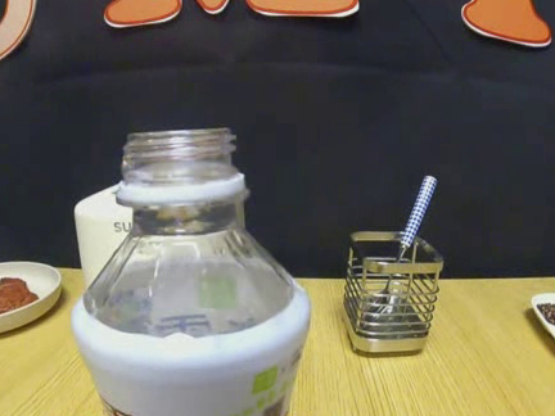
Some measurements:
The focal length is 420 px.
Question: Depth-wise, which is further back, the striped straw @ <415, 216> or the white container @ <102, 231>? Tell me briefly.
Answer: The striped straw is further away.

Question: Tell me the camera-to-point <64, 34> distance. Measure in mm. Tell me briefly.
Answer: Depth: 524mm.

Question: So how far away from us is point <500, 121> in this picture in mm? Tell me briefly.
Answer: 502mm from the camera.

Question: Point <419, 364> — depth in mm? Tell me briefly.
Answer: Depth: 314mm.

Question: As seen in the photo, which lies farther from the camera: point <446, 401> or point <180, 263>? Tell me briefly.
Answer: Point <446, 401> is further away.

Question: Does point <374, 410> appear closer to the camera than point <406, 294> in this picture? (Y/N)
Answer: Y.

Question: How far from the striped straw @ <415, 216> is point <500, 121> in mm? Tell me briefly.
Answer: Straight line: 242mm.

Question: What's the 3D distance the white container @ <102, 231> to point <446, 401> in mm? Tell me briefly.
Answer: About 286mm.

